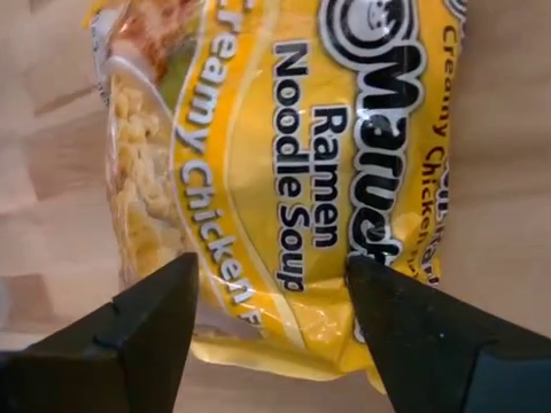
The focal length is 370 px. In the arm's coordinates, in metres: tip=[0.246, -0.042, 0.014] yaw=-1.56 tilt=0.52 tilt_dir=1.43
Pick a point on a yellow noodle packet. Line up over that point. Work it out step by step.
Yellow noodle packet: at (284, 162)
Spot straight below the gripper: (280, 269)
Error right in the picture ≈ 0.003 m
Error up in the picture ≈ 0.033 m
Picture right, in the arm's axes = (cos(yaw), sin(yaw)) = (cos(-1.56), sin(-1.56)) = (0.011, -1.000)
Picture up, in the arm's axes = (-sin(yaw), cos(yaw)) = (1.000, 0.011)
Move = error right × picture right + error up × picture up = 0.003 × (0.011, -1.000) + 0.033 × (1.000, 0.011) = (0.033, -0.003) m
Target = tip + move = (0.246, -0.042) + (0.033, -0.003) = (0.279, -0.045) m
Distance to move = √(0.033² + (-0.003)²) = 0.033 m
Lined up before moving (within 0.02 m)? 0.033 ≥ 0.02, so no
